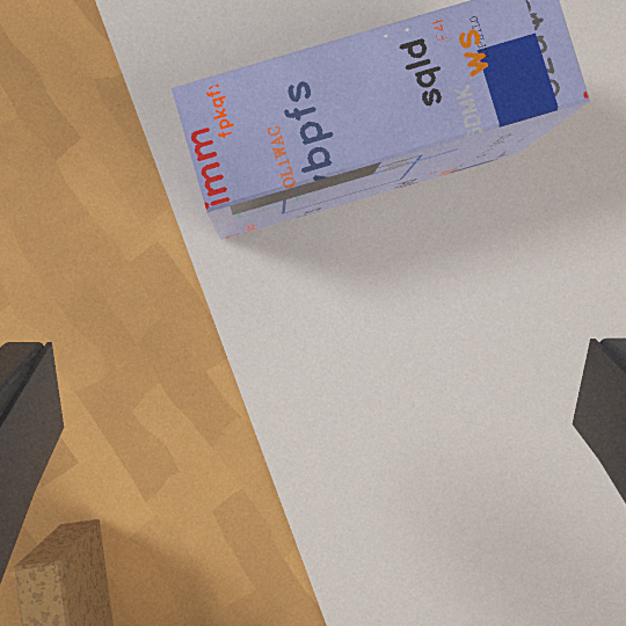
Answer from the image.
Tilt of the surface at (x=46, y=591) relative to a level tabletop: 0°
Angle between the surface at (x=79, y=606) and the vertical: 0°
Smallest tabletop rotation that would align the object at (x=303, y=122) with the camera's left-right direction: 16°
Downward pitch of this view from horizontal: 86°
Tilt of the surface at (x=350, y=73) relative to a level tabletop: 0°
